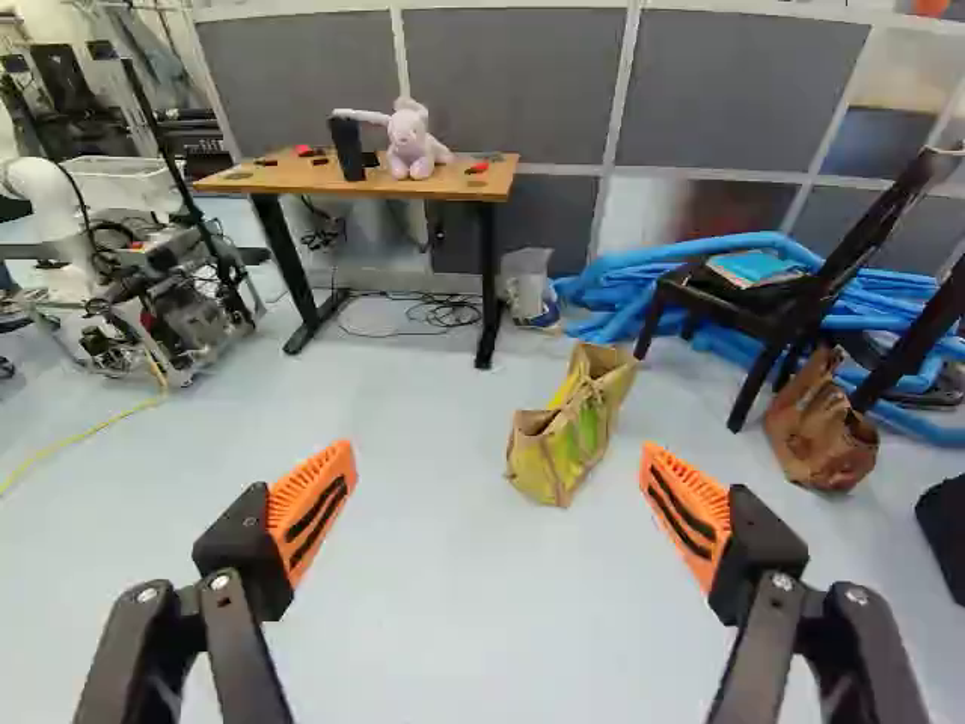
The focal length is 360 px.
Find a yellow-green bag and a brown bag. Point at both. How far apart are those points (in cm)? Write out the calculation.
Yellow-green bag: at (560, 438), depth: about 99.1 cm
Brown bag: at (821, 432), depth: about 106.0 cm
Offset in the image plane: about 79.4 cm
Depth offset = 106.0 - 99.1 = 6.9 cm
Total distance = sqrt(offset in the image plane^2 + depth offset^2) = sqrt(79.4^2 + 6.9^2) = 79.7 cm
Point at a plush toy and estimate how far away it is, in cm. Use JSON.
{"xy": [412, 144], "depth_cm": 114.4}
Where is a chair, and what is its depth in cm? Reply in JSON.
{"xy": [724, 306], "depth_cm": 114.0}
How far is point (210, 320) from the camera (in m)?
1.504
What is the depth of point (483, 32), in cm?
134.8
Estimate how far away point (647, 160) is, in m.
1.543
